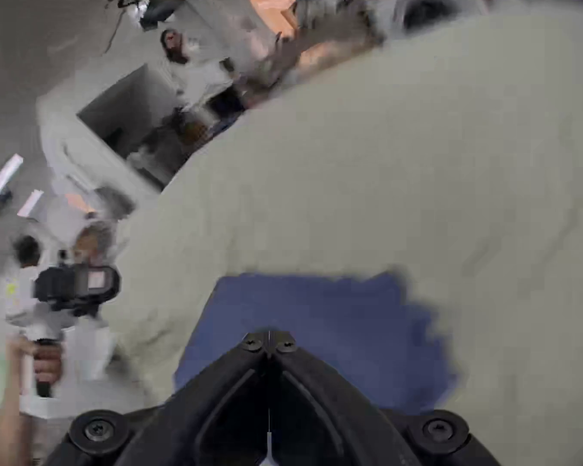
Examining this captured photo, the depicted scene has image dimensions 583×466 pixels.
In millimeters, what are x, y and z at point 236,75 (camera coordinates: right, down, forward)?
(-1217, -3647, 4803)

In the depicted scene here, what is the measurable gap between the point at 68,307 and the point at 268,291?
0.800 ft

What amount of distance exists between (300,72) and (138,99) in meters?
4.882

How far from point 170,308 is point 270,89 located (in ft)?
17.890

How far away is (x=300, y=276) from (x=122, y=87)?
5.639 metres

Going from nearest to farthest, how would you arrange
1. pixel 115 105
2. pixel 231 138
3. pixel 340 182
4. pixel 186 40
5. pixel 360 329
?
pixel 360 329 < pixel 340 182 < pixel 231 138 < pixel 186 40 < pixel 115 105

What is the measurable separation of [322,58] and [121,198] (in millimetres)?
4181

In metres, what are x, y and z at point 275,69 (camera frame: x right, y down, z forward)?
(-0.092, -1.191, 1.527)

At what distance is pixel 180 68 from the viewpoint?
68.75 inches

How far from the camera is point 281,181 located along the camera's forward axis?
0.420 m

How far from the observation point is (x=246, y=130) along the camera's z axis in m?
0.846

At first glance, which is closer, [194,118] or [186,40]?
[186,40]

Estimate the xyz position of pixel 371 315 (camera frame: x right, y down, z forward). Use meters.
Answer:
(0.067, 0.068, 0.190)

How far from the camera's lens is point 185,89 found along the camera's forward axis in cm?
186.1

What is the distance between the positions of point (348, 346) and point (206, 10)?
22.865 ft

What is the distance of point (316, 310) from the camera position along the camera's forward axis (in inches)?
8.93

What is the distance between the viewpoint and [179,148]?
465.5cm

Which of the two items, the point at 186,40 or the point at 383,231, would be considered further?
the point at 186,40

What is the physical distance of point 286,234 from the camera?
32.3 cm

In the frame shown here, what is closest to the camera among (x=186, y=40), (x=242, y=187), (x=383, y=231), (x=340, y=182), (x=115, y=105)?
(x=383, y=231)

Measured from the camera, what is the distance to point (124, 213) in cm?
390.0

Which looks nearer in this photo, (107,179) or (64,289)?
(64,289)

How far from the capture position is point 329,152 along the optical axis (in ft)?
1.270
